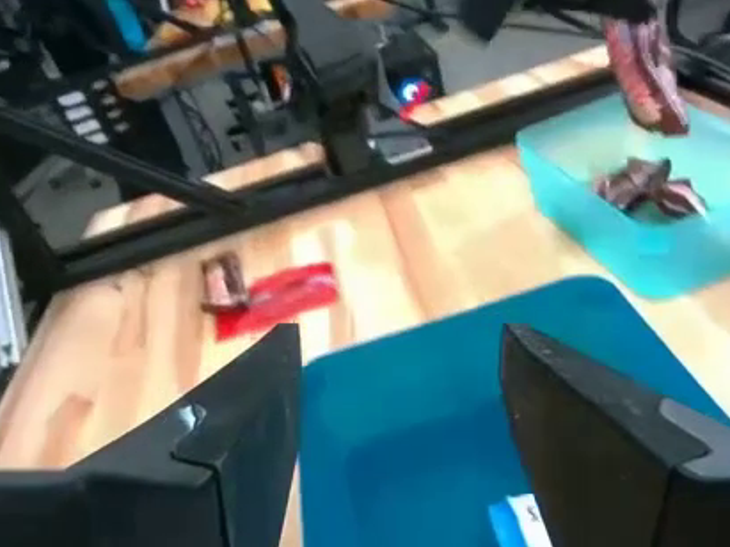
Prompt: How far to the left or right of where the gripper is pointing is the dark brown candy bar at (647, 71), in millimeters?
Response: right: 173

Prompt: The dark brown candy bar at (647, 71): still ahead of the fingertips after they advance 240 mm in the direction they face? Write 1 for yes and 0 for no.
Response: 1

